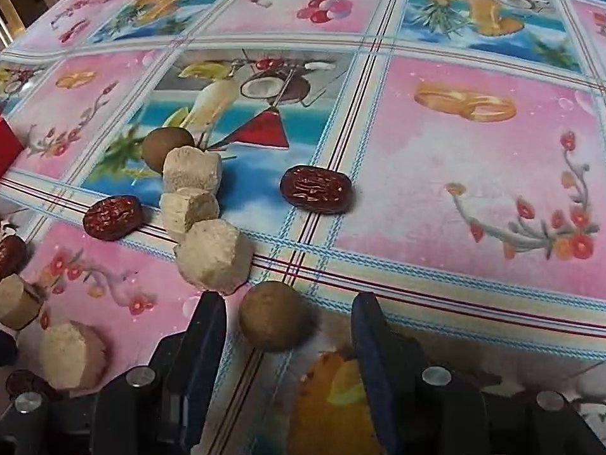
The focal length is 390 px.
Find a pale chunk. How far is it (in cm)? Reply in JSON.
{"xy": [213, 257], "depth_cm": 13.3}
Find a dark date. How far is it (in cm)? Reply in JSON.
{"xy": [308, 187], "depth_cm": 15.0}
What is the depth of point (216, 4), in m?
0.306
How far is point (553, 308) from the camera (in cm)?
11.3
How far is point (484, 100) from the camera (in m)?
0.179
